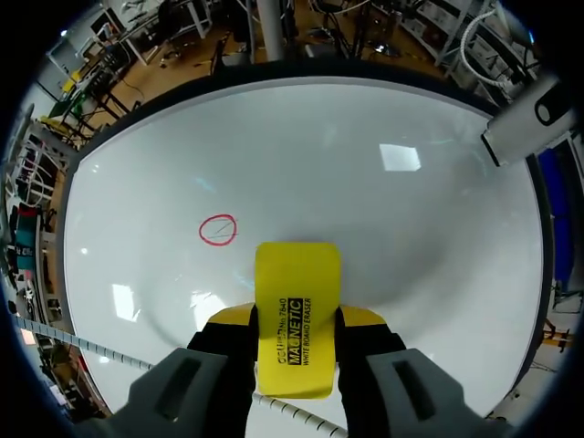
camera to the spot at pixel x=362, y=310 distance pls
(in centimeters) I'd say 9.0 centimeters.
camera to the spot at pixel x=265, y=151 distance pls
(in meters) Approximately 0.148 meters.
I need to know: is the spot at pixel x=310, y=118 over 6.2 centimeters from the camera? yes
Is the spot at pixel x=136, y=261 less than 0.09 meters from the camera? no
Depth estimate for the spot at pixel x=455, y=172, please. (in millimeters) 139 millimeters or so.
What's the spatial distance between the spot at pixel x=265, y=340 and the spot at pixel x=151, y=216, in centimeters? That's roughly 14.8 centimeters.
